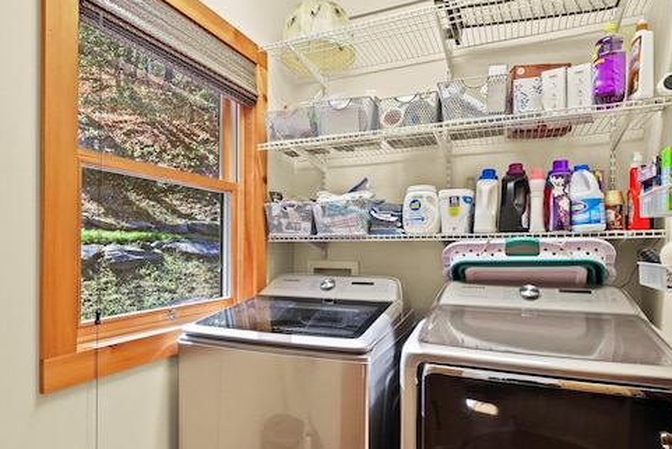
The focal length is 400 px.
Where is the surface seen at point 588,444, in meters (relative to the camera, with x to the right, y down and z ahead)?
(0.62, 0.55, 0.97)

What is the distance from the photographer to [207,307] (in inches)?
67.9

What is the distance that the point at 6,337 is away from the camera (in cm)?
92

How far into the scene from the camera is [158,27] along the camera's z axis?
1.40m

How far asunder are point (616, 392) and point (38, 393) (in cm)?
145

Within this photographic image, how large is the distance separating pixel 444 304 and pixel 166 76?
1424mm

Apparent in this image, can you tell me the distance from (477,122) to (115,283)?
58.4 inches

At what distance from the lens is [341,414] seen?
1.17 meters

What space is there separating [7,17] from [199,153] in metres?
0.85

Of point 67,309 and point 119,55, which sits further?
point 119,55

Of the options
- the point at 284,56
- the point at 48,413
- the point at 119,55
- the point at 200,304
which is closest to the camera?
the point at 48,413

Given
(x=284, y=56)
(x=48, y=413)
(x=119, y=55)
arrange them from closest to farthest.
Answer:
(x=48, y=413), (x=119, y=55), (x=284, y=56)

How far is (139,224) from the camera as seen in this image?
147 cm

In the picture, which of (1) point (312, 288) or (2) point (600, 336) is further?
(1) point (312, 288)

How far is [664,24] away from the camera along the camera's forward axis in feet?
4.97

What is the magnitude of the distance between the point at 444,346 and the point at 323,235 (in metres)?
0.84

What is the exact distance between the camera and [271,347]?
4.22 feet

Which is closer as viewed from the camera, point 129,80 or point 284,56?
point 129,80

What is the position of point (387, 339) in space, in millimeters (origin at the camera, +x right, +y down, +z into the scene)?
(188, 424, 1437)

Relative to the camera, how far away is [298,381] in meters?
1.23

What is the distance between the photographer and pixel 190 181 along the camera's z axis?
5.44ft

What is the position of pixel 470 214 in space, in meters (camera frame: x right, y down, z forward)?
(0.56, -0.04, 1.69)

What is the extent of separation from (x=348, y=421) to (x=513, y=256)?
0.86 metres
